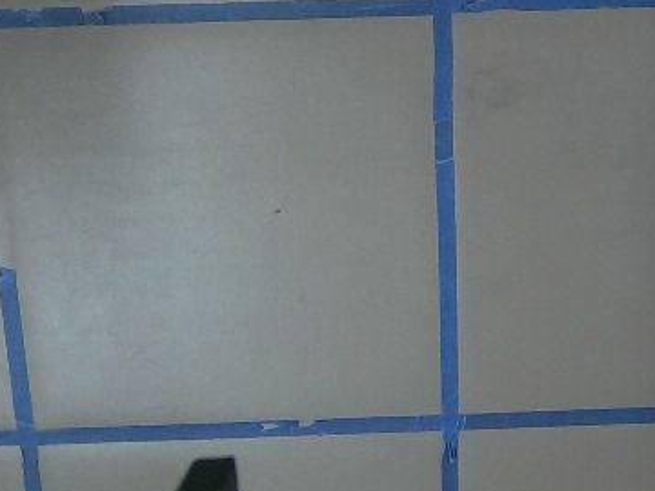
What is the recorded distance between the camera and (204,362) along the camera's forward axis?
0.50 m

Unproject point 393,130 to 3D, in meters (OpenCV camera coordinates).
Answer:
(0.035, -0.062, 0.449)

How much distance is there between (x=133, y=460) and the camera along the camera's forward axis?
1.694 ft

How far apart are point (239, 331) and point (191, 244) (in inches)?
2.21

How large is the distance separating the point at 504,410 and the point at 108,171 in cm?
25.9

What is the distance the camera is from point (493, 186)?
1.485 feet

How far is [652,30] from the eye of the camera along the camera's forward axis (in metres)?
0.42

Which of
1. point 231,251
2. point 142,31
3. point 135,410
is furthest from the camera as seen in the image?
point 135,410

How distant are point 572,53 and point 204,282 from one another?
0.24 meters

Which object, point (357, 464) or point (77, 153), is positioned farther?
point (357, 464)

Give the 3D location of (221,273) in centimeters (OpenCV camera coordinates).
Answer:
(-5.8, 1.5, 48.1)

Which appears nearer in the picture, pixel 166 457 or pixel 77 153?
pixel 77 153

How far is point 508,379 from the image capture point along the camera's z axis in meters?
0.48

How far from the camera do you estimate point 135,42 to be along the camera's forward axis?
1.477ft

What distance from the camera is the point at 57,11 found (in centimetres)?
45.0

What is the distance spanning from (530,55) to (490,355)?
17.0 cm

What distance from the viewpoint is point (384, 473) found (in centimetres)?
50.6

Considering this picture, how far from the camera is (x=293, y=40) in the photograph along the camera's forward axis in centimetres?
44.1

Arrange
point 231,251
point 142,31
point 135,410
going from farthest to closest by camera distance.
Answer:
point 135,410 > point 231,251 > point 142,31

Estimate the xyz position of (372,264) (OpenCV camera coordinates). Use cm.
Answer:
(2.5, 1.0, 47.2)

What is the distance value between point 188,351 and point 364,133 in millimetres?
160

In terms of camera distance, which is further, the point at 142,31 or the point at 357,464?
the point at 357,464

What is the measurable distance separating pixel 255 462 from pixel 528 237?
0.675 feet
